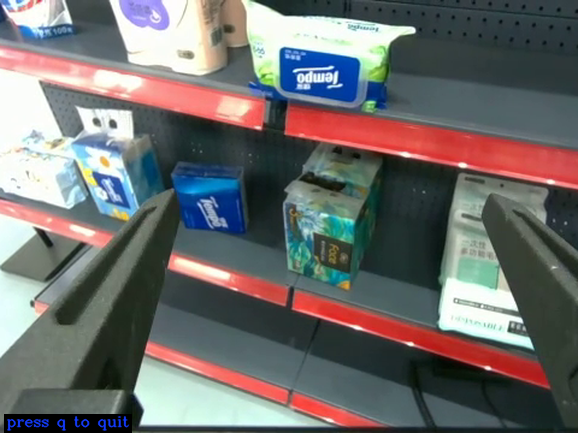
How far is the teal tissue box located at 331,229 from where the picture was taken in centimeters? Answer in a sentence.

The range from the camera to the teal tissue box located at 331,229 is 65.4 centimetres.

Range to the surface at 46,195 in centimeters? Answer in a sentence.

The distance between the lens and the surface at 46,195 is 96.1 centimetres.

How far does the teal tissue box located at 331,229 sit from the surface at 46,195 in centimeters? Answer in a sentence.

Between the surface at 46,195 and the teal tissue box located at 331,229, the distance is 72.6 centimetres.

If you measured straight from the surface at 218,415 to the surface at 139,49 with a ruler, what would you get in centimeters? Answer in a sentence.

The Euclidean distance from the surface at 218,415 to the surface at 139,49 measures 89.8 centimetres.

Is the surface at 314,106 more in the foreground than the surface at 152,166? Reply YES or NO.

YES

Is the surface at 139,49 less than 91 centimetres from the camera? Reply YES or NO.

YES

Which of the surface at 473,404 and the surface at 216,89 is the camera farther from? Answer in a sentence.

Of the surface at 473,404 and the surface at 216,89, the one sitting further away is the surface at 473,404.

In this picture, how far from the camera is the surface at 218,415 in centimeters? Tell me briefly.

The depth of the surface at 218,415 is 103.6 centimetres.

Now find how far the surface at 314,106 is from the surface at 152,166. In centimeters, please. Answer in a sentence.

The segment joining the surface at 152,166 and the surface at 314,106 has a length of 50.8 centimetres.

